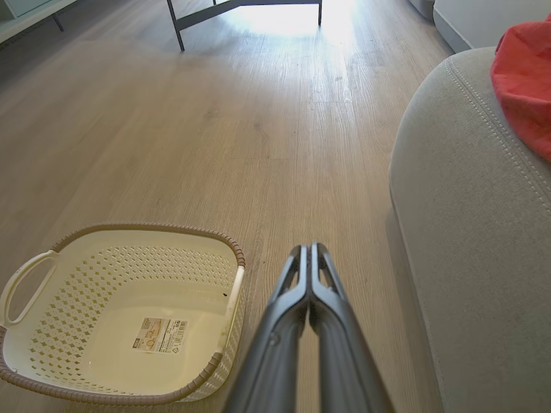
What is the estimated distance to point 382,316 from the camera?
1.556ft

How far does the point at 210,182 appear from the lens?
741mm

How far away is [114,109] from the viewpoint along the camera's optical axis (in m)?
1.025

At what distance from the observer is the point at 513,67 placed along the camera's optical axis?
9.69 inches

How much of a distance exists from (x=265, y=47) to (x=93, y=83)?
2.350 ft

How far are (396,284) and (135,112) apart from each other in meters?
0.964

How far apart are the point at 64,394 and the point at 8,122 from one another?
1077mm

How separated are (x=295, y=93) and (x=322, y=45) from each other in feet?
1.511

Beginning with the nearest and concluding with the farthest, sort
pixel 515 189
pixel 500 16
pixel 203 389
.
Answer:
pixel 515 189 < pixel 203 389 < pixel 500 16

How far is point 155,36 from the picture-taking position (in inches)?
57.44

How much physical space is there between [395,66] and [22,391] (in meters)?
1.378

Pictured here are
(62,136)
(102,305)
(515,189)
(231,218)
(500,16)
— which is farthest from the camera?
(62,136)

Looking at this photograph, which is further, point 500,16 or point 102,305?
point 500,16

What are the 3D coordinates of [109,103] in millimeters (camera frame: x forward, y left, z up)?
(1054, 581, 363)

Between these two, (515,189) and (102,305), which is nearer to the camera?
(515,189)

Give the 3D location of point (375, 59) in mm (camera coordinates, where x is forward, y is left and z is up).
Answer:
(1141, -414, 612)

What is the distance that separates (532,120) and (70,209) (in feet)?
2.865

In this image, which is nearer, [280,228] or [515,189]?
[515,189]

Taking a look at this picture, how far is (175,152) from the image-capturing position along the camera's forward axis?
0.836 metres

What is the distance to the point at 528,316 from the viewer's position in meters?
0.186

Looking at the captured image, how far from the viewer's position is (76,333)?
18.95 inches

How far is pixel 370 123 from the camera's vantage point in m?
0.852

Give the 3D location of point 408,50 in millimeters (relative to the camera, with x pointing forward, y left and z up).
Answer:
(1180, -580, 684)
